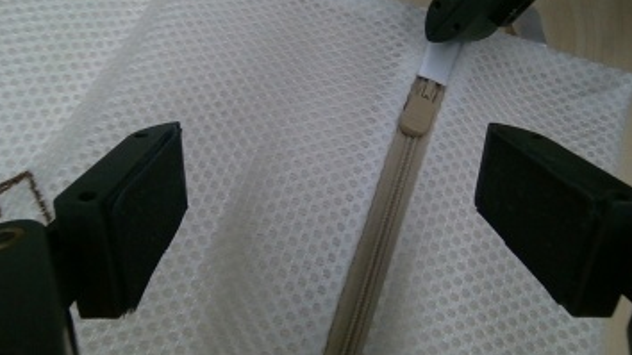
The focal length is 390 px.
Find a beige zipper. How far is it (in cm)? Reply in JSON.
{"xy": [368, 268], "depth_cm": 12.8}
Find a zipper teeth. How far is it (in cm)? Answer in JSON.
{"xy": [379, 247], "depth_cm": 13.1}
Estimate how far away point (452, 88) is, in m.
0.157
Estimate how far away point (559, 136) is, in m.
0.152
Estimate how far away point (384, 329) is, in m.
0.122
